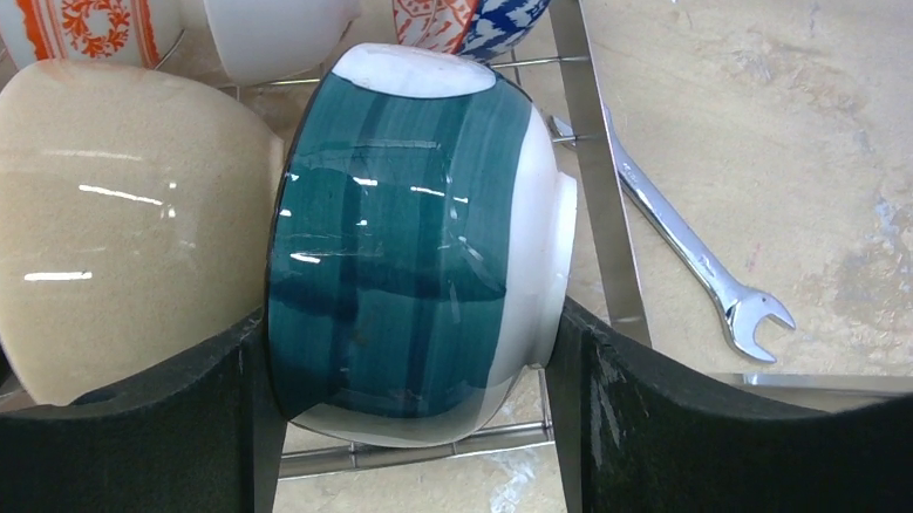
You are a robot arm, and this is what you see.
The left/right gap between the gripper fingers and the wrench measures 6.6 inches right.
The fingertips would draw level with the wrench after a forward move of 2.1 inches.
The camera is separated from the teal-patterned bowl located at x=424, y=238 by 3.9 inches.
